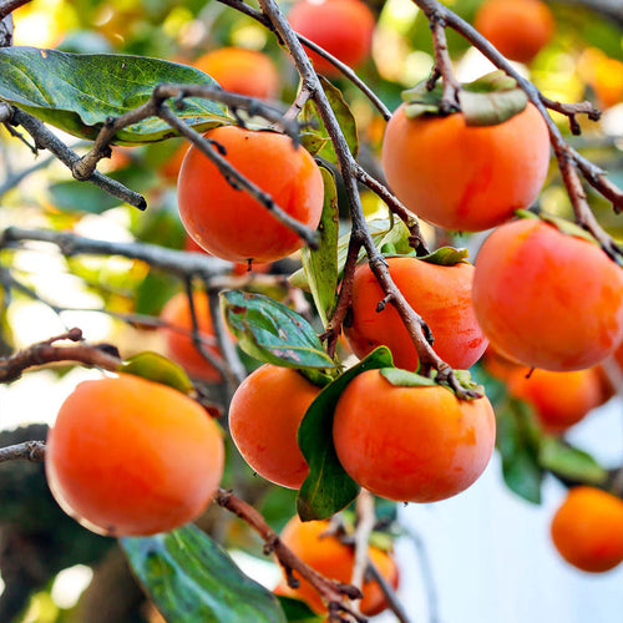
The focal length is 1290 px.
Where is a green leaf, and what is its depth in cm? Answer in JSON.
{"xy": [322, 449], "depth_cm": 61.4}
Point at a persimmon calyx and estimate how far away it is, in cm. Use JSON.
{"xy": [471, 100], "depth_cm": 56.2}
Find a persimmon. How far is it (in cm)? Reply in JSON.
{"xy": [132, 456], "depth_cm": 51.1}
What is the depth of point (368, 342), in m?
0.643
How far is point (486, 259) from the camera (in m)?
0.558
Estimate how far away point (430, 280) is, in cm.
64.9
